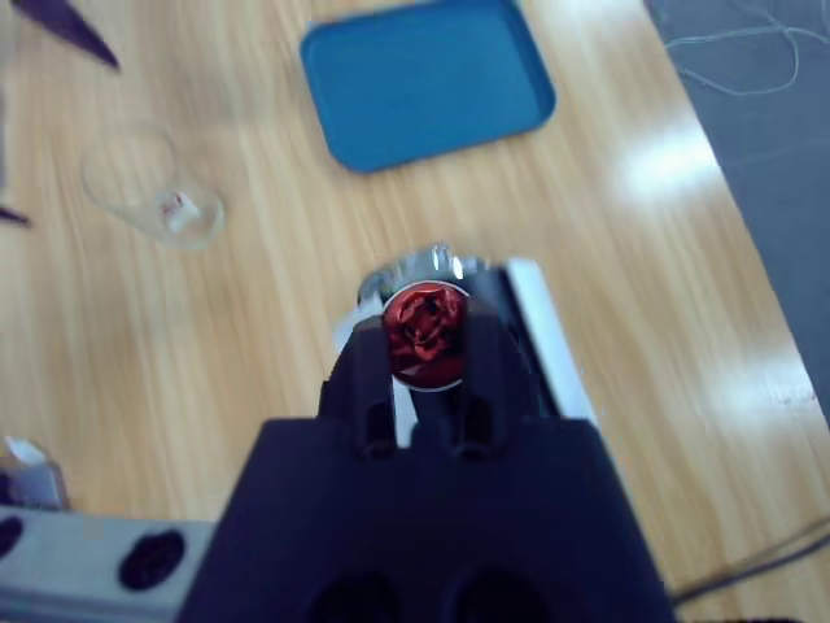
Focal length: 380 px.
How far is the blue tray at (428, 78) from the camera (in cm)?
40.7
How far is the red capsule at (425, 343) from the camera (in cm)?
11.3
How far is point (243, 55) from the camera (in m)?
0.394
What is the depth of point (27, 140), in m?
0.366
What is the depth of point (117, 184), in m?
0.366
